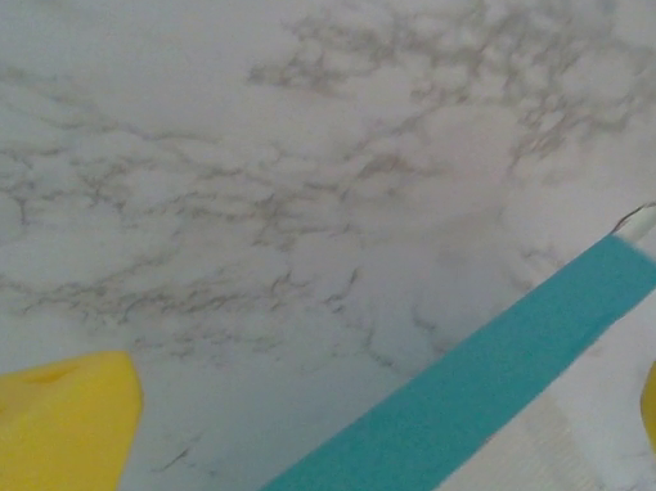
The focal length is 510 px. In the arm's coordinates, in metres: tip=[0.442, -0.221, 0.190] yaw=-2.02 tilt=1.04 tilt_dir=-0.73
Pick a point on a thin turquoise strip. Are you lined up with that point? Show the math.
Thin turquoise strip: at (372, 472)
Where the gripper would land if lowered straight down: (236, 432)
Offset right in the picture ≈ 0.014 m
Offset up in the picture ≈ -0.015 m
Picture right, in the arm's axes = (cos(yaw), sin(yaw)) = (cos(-2.02), sin(-2.02)) = (-0.434, -0.901)
Picture up, in the arm's axes = (-sin(yaw), cos(yaw)) = (0.901, -0.434)
Move = offset right × picture right + offset up × picture up = 0.014 × (-0.434, -0.901) + (-0.015) × (0.901, -0.434) = (-0.020, -0.006) m
New position = tip + move = (0.442, -0.221) + (-0.020, -0.006) = (0.422, -0.227) m
Length of the move = √((-0.020)² + (-0.006)²) = 0.021 m
Lined up (within 0.02 m)? 0.021 ≥ 0.02, so no
